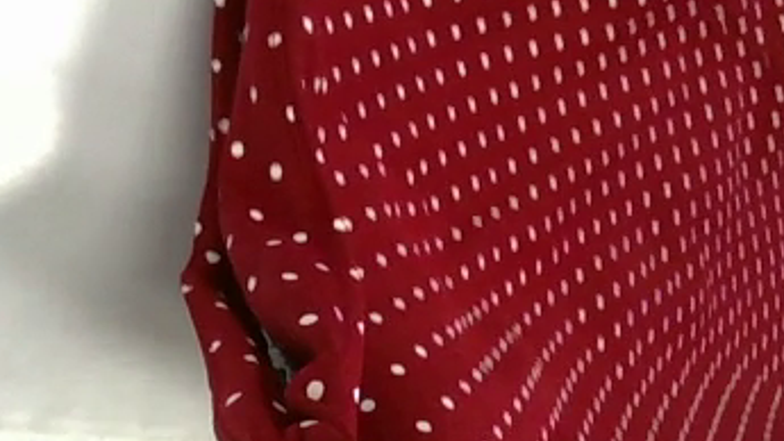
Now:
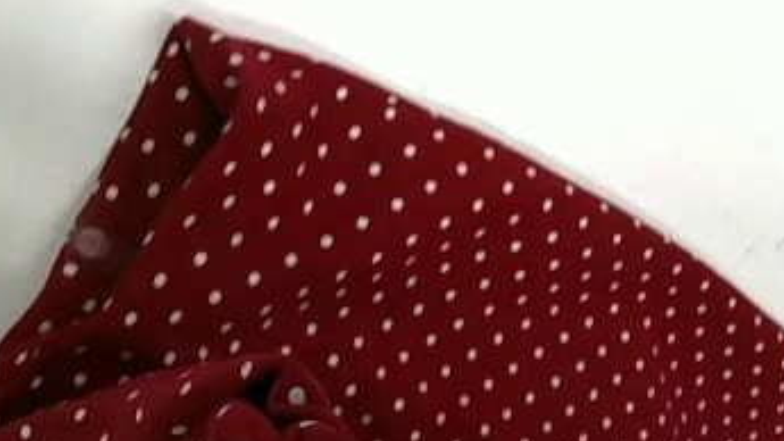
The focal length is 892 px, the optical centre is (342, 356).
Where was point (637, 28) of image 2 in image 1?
out of view
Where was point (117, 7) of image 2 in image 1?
out of view
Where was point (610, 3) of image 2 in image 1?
out of view
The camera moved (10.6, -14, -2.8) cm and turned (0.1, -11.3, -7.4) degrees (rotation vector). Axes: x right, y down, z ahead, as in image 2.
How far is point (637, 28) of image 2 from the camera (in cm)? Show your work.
Match in image 1: out of view, so can't triangulate
Depth ≈ 30.7 cm
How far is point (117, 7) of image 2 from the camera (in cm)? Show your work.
Match in image 1: out of view, so can't triangulate
Depth ≈ 23.6 cm
